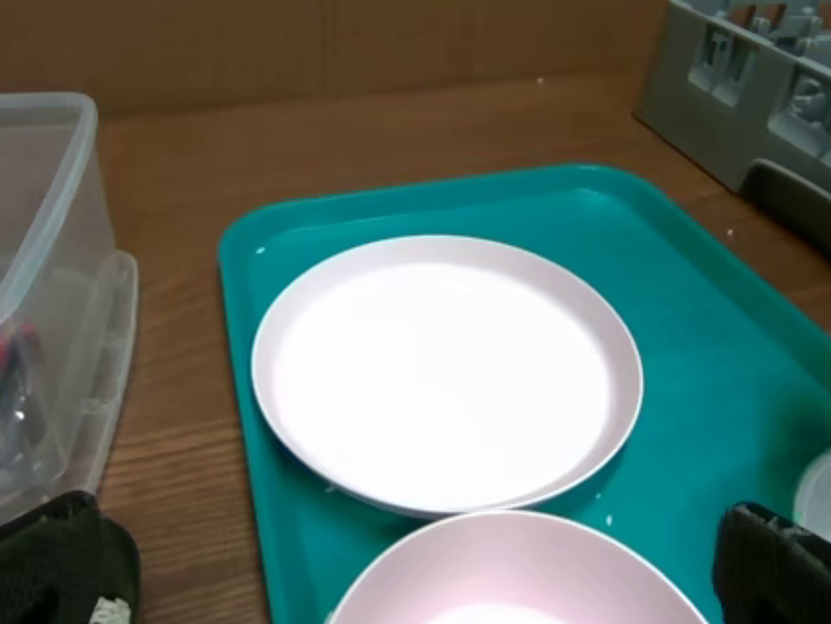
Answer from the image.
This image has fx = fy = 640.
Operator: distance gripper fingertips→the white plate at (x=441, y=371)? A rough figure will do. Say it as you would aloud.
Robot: twenty-two centimetres
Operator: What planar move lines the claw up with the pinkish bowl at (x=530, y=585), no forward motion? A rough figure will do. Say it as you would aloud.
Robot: right: four centimetres, down: eleven centimetres
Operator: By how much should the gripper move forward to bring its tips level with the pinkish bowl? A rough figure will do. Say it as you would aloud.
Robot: eight centimetres
